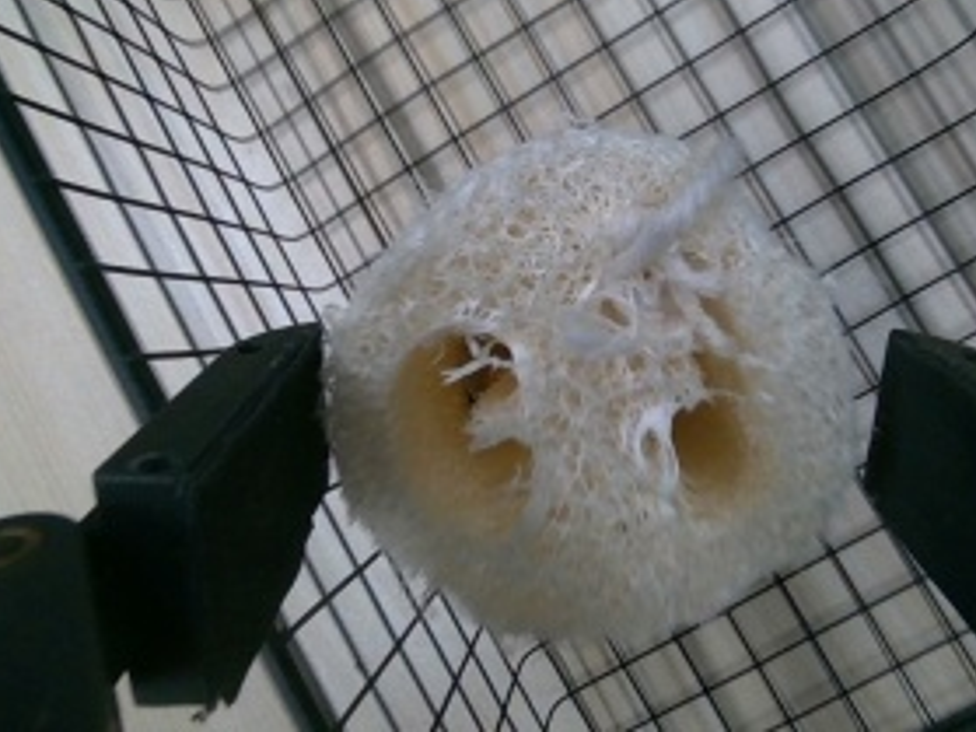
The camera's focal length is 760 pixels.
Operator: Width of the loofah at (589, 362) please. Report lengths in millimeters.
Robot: 54 mm
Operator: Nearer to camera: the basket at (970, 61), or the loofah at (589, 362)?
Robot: the loofah
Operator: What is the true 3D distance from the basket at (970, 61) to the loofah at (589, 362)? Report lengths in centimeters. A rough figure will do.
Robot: 13 cm
